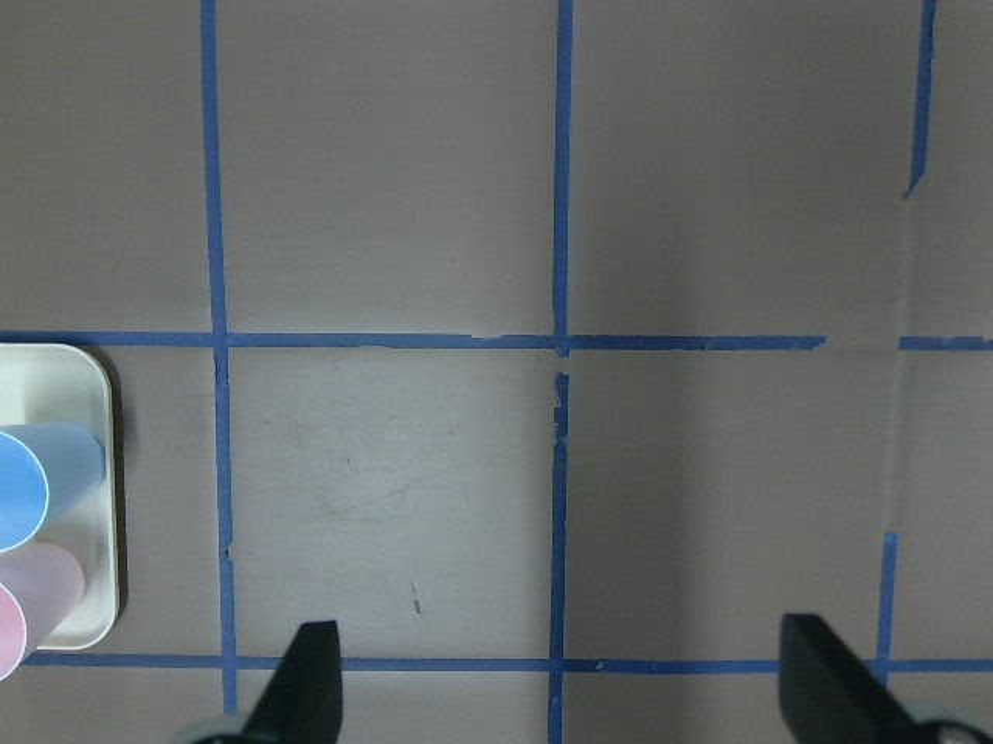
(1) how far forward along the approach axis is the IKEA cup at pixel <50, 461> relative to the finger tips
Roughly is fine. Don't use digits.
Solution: twenty-eight centimetres
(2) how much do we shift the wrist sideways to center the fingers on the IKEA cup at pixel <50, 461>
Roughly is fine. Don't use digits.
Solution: left: twenty-nine centimetres
